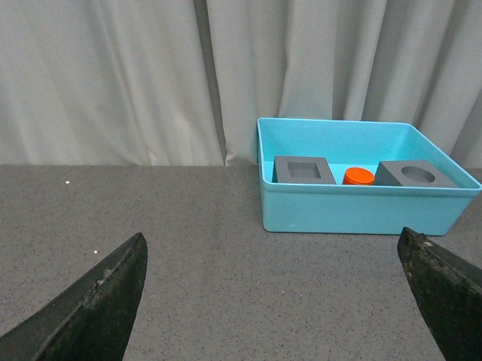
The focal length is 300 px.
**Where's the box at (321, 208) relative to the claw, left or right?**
right

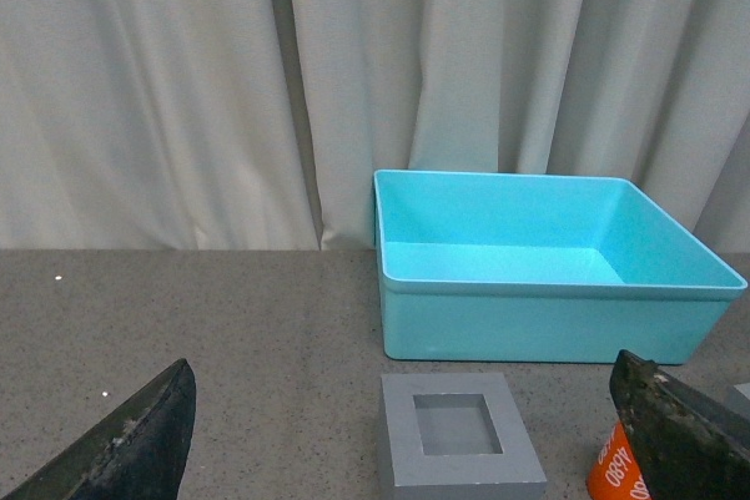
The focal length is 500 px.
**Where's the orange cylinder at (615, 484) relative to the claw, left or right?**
right

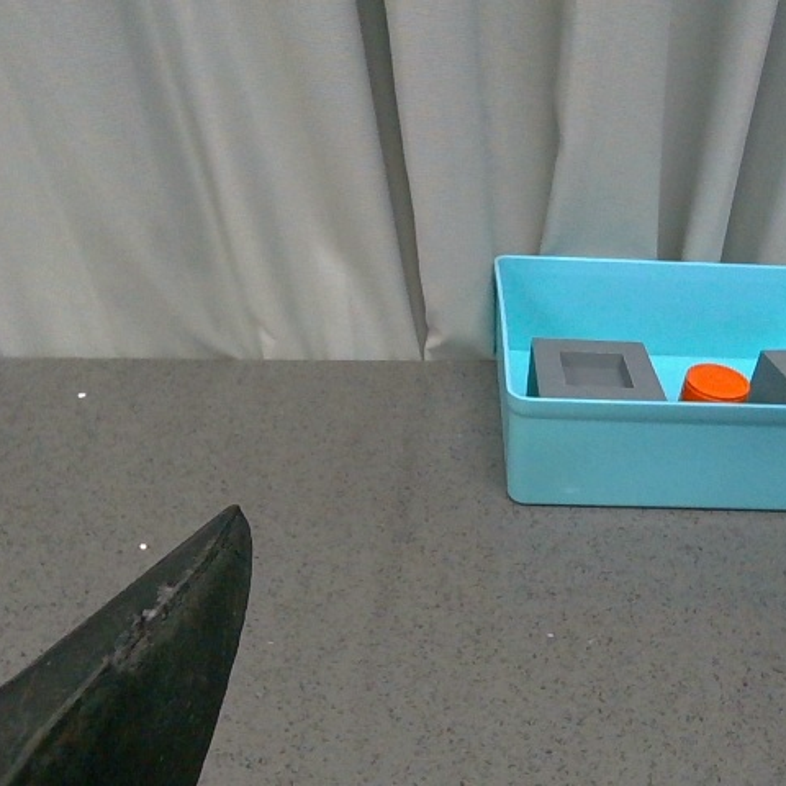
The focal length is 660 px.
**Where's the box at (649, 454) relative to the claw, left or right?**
right

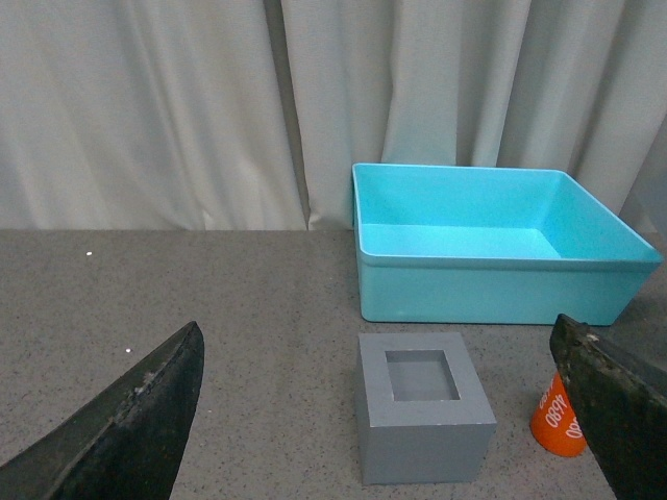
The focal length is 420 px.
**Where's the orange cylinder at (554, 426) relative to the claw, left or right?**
right

